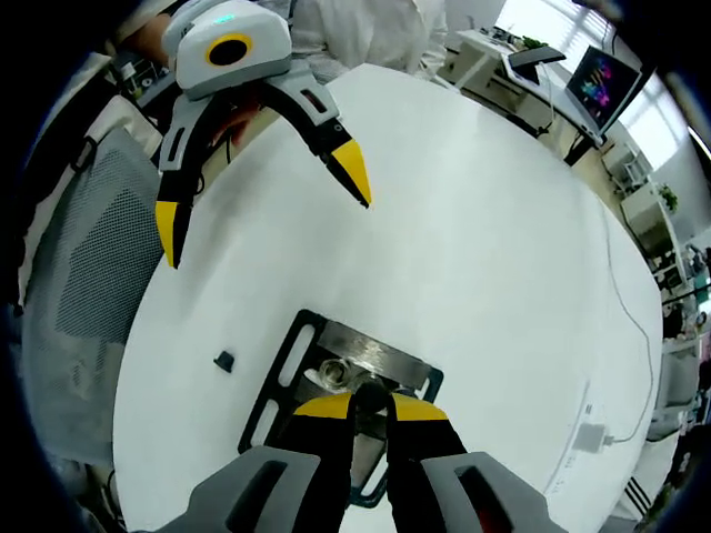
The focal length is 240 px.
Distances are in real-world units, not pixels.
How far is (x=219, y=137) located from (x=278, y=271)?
13.5 centimetres

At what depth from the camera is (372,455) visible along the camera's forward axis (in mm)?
144

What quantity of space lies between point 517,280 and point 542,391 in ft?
0.447

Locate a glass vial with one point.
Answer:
(331,370)

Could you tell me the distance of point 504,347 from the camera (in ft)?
0.668

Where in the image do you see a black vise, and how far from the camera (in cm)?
(287, 382), 17.5 cm

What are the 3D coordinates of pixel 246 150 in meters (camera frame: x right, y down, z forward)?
(-0.156, -0.171, 0.244)

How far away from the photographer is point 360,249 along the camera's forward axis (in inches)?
8.55

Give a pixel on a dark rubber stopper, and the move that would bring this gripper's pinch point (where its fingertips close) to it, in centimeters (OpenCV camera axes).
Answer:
[369, 396], offset (-0.2, 0.2, -0.7)

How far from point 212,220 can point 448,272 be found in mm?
253

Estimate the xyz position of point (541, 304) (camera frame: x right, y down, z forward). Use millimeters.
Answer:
(209, 28, 223)

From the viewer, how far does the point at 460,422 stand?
17.8 centimetres

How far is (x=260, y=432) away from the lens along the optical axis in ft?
0.514

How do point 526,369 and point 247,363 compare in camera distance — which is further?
point 526,369

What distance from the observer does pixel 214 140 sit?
0.137 metres

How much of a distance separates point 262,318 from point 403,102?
381 millimetres

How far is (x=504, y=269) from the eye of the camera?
0.752 feet

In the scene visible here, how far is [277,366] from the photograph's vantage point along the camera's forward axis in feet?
0.576

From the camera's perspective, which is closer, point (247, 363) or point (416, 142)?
point (247, 363)

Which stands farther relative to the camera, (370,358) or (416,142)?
(416,142)
